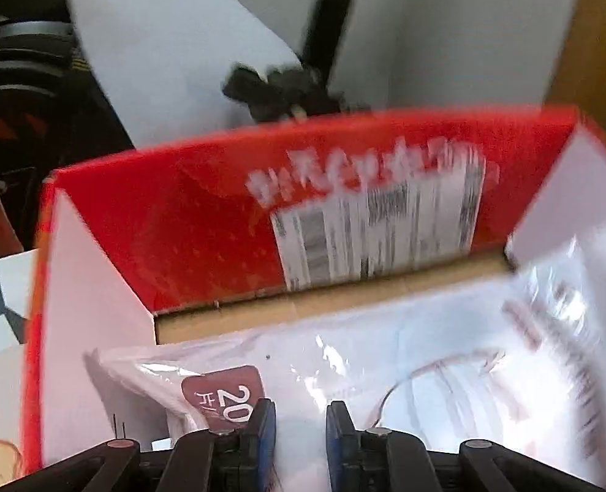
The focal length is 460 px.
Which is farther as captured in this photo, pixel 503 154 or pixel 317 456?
pixel 503 154

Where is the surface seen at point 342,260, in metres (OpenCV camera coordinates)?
(0.024, 0.008, 0.280)

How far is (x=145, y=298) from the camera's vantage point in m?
0.260

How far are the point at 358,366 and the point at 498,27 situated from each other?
767mm

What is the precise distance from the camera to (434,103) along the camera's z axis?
3.278 ft

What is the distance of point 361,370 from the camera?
17.5cm

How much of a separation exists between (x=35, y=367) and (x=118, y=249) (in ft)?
0.354

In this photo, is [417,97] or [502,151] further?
[417,97]

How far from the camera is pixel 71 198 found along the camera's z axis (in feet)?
0.648

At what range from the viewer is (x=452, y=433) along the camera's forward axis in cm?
16.5

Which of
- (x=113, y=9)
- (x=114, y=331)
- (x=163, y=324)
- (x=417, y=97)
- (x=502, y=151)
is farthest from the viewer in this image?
(x=417, y=97)

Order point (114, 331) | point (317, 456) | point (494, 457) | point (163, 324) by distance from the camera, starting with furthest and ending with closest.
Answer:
point (163, 324) → point (114, 331) → point (317, 456) → point (494, 457)

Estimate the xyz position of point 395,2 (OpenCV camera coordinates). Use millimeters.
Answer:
(228, -614, 1015)

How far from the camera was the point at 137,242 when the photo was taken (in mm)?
229

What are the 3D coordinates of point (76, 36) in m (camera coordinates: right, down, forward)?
(-0.345, -0.336, 0.597)

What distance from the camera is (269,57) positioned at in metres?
0.746

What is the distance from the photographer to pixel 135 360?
0.157m

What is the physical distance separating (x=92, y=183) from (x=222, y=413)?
0.403 ft

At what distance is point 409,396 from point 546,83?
0.654m

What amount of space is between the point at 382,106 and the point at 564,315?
1124mm

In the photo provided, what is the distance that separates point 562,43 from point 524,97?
140 mm

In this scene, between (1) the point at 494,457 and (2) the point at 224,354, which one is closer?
(1) the point at 494,457

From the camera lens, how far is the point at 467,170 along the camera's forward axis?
255mm
